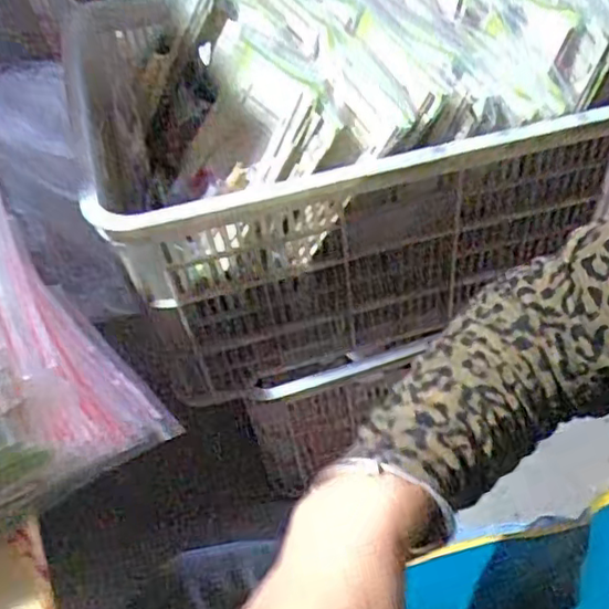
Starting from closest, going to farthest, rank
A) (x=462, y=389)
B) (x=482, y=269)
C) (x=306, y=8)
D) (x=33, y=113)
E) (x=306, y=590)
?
1. (x=306, y=590)
2. (x=462, y=389)
3. (x=306, y=8)
4. (x=482, y=269)
5. (x=33, y=113)

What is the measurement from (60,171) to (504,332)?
1.10m

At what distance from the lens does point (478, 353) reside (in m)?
0.37

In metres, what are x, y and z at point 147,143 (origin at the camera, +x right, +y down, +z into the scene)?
(-0.163, -0.169, 0.779)

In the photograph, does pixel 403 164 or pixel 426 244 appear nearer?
pixel 403 164

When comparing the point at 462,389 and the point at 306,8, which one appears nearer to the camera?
the point at 462,389

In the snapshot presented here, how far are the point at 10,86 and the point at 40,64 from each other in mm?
65

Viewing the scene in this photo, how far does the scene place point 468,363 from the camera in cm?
36.6

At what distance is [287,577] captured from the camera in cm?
28.2

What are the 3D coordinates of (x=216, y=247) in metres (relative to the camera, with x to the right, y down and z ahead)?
(-0.090, -0.059, 0.752)

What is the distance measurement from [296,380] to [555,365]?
0.57 m

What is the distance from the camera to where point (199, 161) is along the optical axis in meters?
0.79

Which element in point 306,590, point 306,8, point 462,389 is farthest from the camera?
point 306,8

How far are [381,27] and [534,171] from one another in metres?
0.22

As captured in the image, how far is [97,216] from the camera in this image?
2.185 ft

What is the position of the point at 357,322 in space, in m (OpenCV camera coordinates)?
(0.068, 0.023, 0.882)

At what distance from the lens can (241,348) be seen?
0.85 m

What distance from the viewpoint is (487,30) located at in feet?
2.55

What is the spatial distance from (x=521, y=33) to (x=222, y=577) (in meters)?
0.64

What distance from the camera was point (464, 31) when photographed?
2.558 feet

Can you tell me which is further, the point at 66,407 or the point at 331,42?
the point at 331,42

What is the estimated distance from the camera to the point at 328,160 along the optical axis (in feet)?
2.32

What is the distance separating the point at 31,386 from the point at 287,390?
2.010ft
